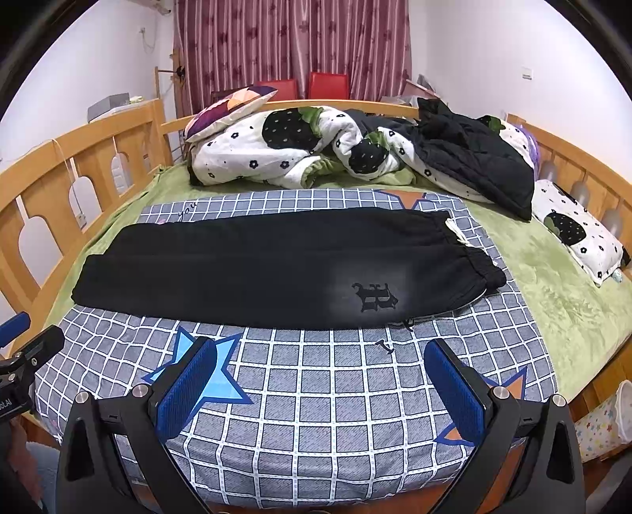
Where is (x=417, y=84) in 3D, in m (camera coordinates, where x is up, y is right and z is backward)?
(1.727, 0.903, -1.651)

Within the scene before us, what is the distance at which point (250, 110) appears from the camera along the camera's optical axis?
0.678m

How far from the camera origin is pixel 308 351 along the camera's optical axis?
31.9cm

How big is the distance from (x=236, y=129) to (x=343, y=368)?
0.726m

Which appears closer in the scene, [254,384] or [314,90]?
[254,384]

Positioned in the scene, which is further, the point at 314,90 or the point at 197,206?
the point at 314,90

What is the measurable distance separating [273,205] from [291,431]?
0.536 metres

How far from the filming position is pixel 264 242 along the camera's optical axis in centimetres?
49.5

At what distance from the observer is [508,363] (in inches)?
10.83

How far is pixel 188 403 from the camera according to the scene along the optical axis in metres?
0.073

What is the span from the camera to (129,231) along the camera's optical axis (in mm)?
539

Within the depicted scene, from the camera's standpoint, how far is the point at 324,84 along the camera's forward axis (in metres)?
1.720

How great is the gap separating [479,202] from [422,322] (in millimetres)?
630

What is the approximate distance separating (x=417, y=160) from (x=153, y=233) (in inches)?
33.03

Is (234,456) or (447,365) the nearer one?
(447,365)

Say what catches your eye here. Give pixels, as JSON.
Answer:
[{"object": "green sheet", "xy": [553, 285]}]

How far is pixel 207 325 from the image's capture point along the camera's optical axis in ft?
1.141

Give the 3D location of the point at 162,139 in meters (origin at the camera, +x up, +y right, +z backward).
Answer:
(0.640, -0.778, -0.889)
